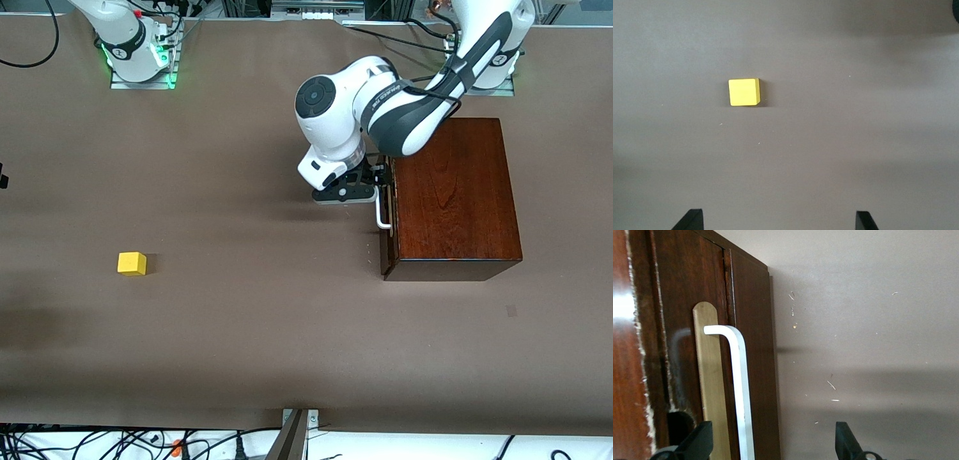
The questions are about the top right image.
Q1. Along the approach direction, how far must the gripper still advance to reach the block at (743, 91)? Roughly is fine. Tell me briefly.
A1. Still 0.33 meters.

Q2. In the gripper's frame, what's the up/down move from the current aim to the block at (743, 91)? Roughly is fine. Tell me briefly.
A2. Jog 0.08 meters up.

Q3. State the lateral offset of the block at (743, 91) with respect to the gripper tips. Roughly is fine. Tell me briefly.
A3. Something like 0.09 meters left.

